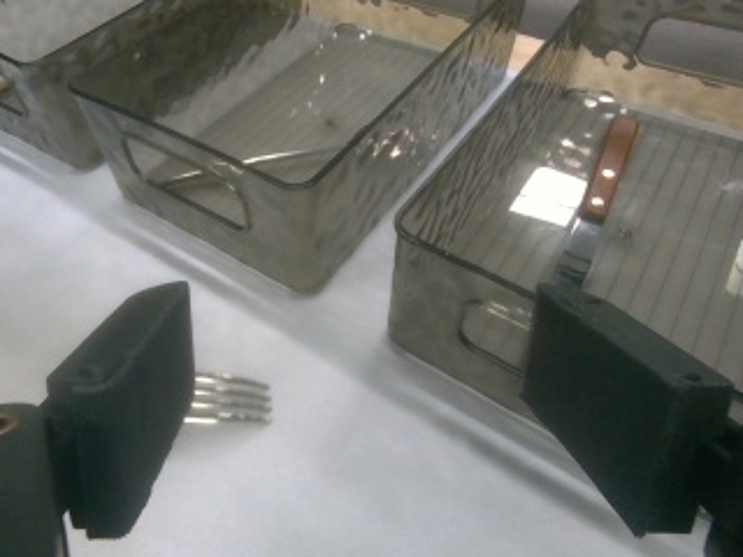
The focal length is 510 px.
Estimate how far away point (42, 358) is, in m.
0.248
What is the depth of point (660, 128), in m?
0.330
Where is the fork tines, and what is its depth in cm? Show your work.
Location: (231, 395)
Opposite edges: (227, 374), (227, 421)
Size in the image = 421 - 374 = 47 px
Physical size ~ 2.0 cm
Depth = focal length * physical size / size in the image = 510 * 2.0 / 47 = 21.7 cm
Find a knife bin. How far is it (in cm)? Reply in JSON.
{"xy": [635, 233], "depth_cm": 27.7}
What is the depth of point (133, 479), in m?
0.068
